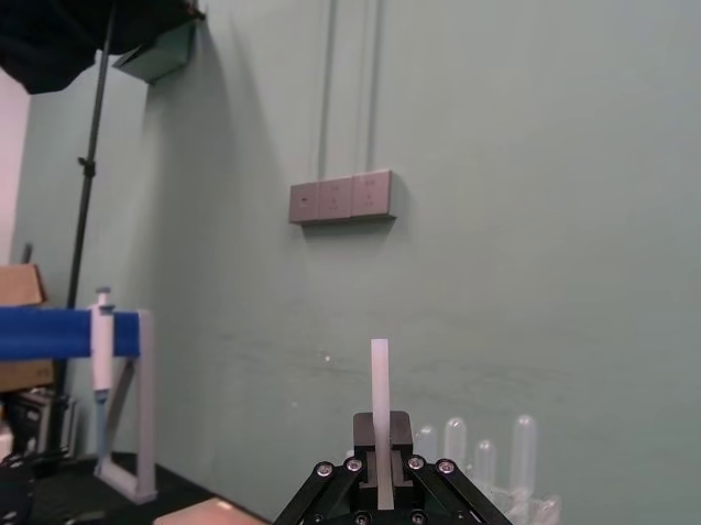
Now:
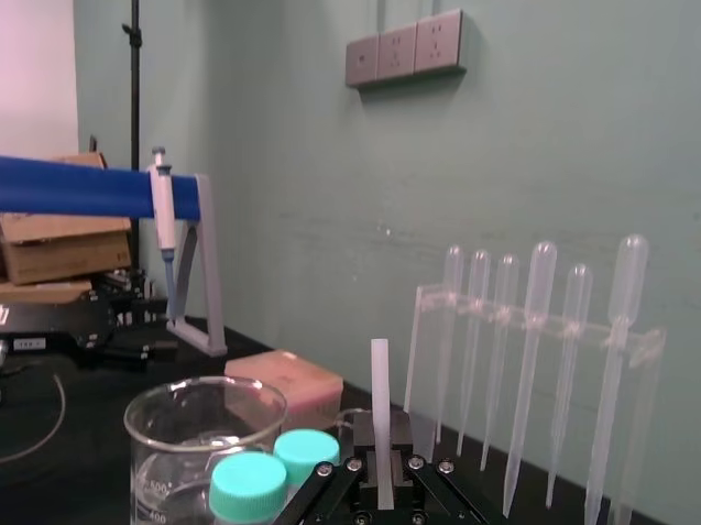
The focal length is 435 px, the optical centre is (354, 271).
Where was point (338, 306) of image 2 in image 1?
[277, 433]
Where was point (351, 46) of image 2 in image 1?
[295, 188]
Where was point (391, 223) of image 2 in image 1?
[330, 350]
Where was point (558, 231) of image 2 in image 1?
[482, 364]
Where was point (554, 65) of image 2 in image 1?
[468, 220]
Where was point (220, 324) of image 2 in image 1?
[151, 465]
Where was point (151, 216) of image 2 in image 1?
[87, 355]
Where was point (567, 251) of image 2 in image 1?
[491, 383]
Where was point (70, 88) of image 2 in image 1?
[11, 196]
